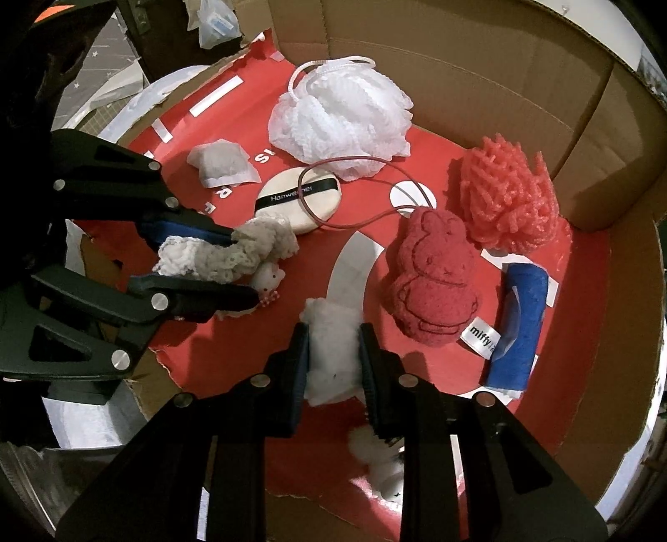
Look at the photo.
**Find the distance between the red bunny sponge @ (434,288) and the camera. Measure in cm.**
The red bunny sponge @ (434,288) sits about 10.5 cm away.

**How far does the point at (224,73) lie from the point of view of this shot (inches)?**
About 6.8 in from the camera.

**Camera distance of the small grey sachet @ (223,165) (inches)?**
Approximately 6.5 in.

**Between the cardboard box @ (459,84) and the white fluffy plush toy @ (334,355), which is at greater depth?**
The cardboard box is further away.

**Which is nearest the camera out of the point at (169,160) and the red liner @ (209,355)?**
The red liner @ (209,355) is closer to the camera.

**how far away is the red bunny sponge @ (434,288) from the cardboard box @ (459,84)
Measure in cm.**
Straight line: 14.8 cm.

